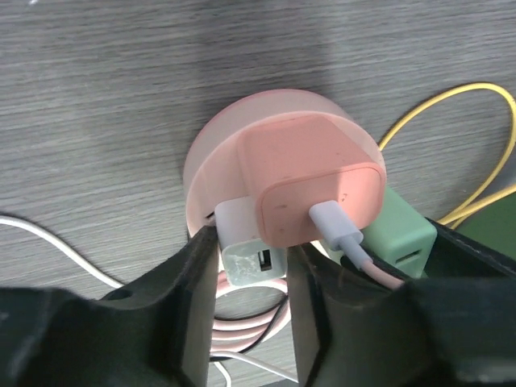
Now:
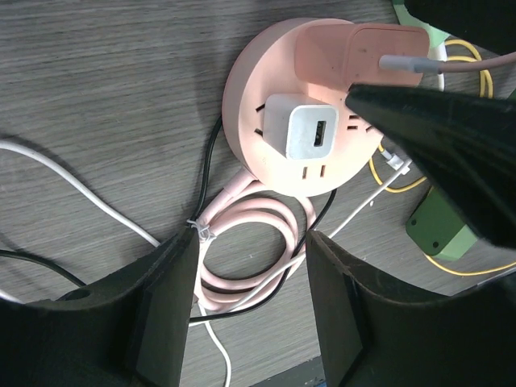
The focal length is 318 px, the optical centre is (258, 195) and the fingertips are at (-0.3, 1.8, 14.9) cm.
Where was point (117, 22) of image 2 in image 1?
[49, 75]
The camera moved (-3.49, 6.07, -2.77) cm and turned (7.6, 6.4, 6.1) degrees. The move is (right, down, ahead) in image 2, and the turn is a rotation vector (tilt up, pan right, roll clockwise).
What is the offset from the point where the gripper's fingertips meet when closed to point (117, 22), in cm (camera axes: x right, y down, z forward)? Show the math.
Match in image 1: (49, 75)
Lens distortion: small
Corrected for the turn = (49, 75) rotated by (-7.6, -6.4, -6.1) degrees = (-7, 139)
Disparity in x = -7 - 117 = -124 px
Pixels from centre = -7 - 258 = -265 px
Depth = (focal length * move right - pixels from centre * move ahead) / disparity = (318 * (-3.49) - (-265) * (-2.77)) / (-124) = (-1109.82 - 734.05) / (-124) = -1843.87 / (-124) = 14.9 cm
Right of the camera ≈ -6.7 cm
Down from the camera ≈ -8.3 cm
From the fingertips = (right, down, depth) - fingertips = (-6.7, -8.3, 14.9) - (-0.3, 1.8, 14.9) = (-6.4, -10.1, 0.0) cm
Is that point where the fingertips would close? no
